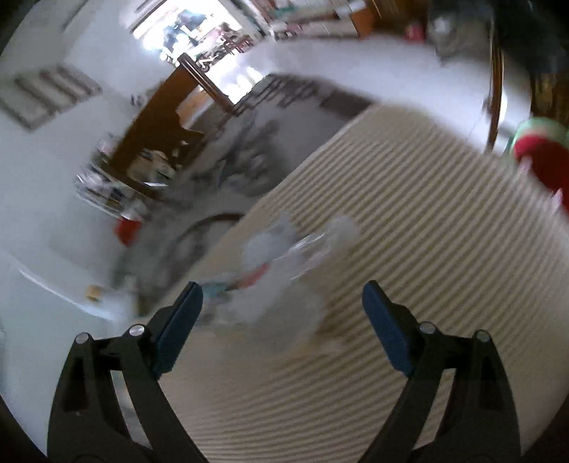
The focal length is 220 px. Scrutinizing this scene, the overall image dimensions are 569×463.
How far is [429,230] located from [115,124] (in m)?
2.381

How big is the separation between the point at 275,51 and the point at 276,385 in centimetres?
363.1

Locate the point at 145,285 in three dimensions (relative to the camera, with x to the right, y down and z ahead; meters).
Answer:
(-0.333, 0.133, 0.440)

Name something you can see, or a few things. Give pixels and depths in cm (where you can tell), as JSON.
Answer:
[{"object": "blurred pale wrappers", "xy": [281, 257]}, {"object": "striped cream cushion", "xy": [410, 221], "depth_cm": 19.0}]

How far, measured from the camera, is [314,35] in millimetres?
1955

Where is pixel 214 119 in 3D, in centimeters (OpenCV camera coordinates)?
(-19.4, -30.9, 53.5)

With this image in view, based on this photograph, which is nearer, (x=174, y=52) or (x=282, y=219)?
(x=282, y=219)

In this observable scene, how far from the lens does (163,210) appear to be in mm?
506

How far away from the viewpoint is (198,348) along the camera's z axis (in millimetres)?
280

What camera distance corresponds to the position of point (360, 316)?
187 mm

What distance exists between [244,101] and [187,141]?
0.715ft

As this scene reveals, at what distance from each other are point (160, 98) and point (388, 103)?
1.853 ft

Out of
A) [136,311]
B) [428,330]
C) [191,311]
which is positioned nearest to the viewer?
[428,330]

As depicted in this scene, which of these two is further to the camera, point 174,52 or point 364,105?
point 174,52

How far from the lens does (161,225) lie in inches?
19.00

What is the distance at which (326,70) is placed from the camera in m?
1.608

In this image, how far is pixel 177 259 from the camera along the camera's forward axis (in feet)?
1.273

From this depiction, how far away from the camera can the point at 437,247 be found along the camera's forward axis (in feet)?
0.549
